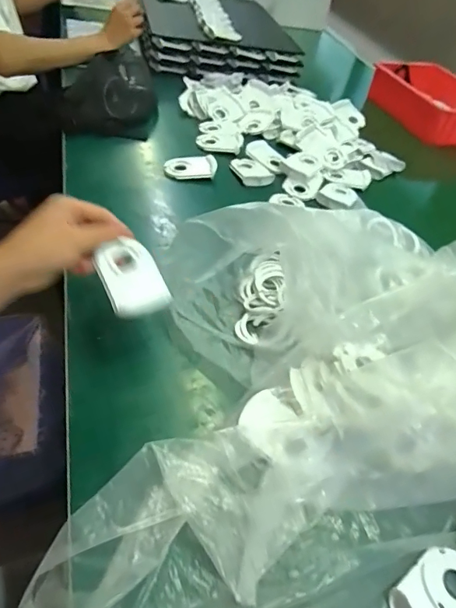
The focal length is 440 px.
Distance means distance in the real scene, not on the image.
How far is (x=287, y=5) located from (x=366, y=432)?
1.752 m

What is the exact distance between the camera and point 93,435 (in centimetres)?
42.9

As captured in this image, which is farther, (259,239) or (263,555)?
(259,239)

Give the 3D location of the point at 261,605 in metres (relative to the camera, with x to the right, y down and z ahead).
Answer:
(0.023, 0.210, 0.309)

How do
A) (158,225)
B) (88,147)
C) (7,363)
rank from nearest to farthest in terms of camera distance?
1. (158,225)
2. (88,147)
3. (7,363)

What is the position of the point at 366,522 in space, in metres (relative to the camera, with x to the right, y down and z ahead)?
(0.118, 0.186, 0.376)

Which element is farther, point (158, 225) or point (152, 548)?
point (158, 225)

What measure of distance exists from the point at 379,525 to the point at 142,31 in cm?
115.9

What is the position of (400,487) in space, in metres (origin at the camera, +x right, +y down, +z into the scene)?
(0.155, 0.166, 0.399)

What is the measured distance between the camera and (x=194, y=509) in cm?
34.2

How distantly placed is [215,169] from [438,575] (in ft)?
2.050

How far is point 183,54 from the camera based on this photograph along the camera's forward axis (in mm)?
1063

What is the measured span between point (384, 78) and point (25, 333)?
1.179 metres

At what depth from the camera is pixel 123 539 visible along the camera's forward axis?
332mm

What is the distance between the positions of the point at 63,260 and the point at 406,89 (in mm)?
1027

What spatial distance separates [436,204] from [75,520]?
144.9 cm

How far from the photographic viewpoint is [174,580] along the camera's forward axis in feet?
1.057

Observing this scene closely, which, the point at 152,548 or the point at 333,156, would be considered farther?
the point at 333,156

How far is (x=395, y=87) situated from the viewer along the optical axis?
3.677 feet

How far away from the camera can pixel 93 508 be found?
1.141ft

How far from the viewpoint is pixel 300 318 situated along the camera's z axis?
0.475 metres

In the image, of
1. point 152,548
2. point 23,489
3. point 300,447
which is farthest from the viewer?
point 23,489

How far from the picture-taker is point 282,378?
436mm
